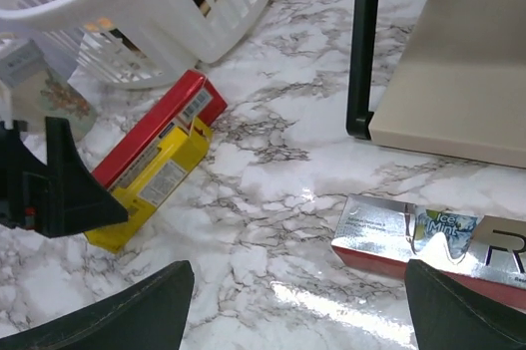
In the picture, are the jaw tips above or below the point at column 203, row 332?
In the picture, the jaw tips are above the point at column 203, row 332.

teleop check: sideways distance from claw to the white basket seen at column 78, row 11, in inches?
For the white basket seen at column 78, row 11: 9.7 inches left.

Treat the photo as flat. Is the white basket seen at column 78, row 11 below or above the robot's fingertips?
In the photo, the white basket seen at column 78, row 11 is above the robot's fingertips.

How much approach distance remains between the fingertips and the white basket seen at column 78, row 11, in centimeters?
About 36.3 centimeters, forward only.

